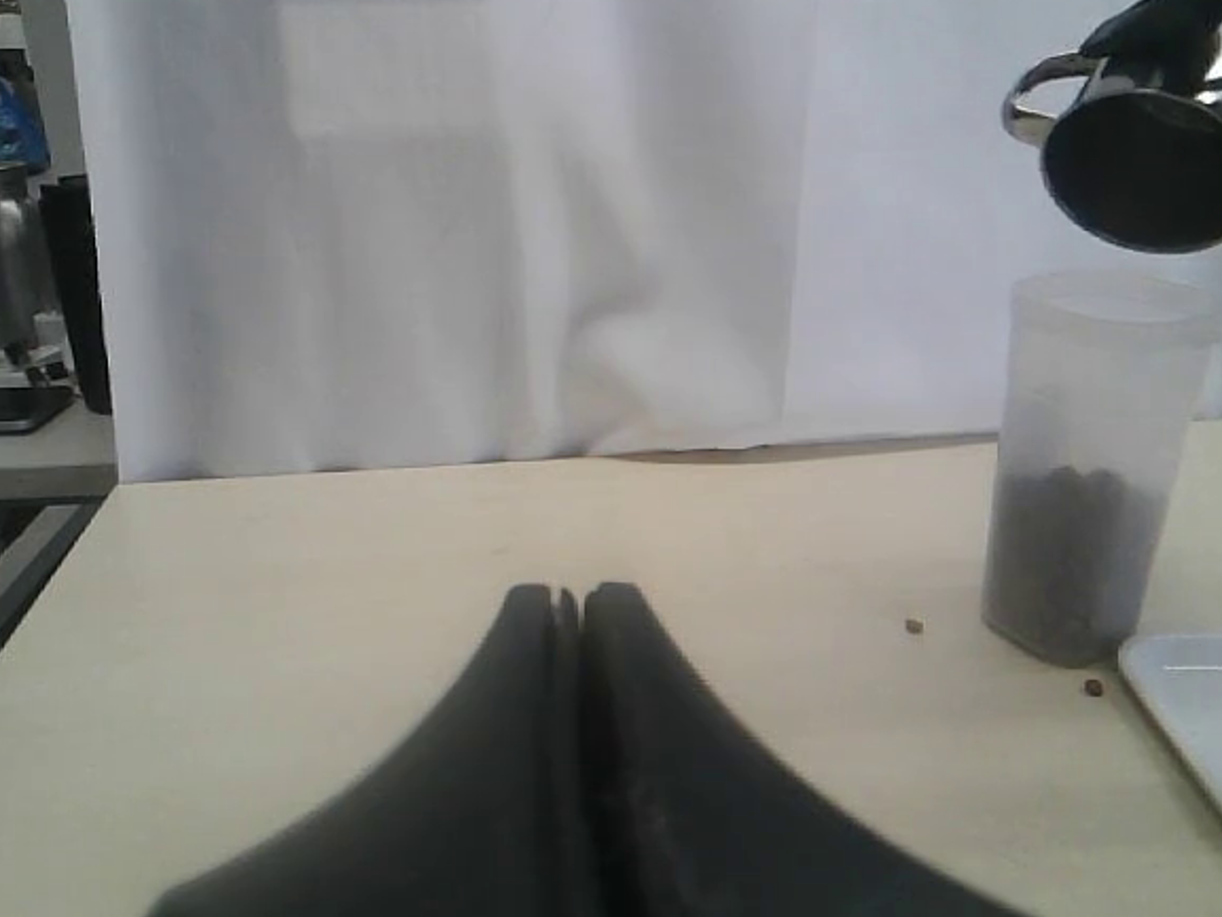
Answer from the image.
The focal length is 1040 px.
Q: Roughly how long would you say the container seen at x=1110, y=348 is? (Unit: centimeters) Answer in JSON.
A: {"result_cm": 18.4}
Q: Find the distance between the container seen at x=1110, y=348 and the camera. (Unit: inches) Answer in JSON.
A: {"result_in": 17.5}
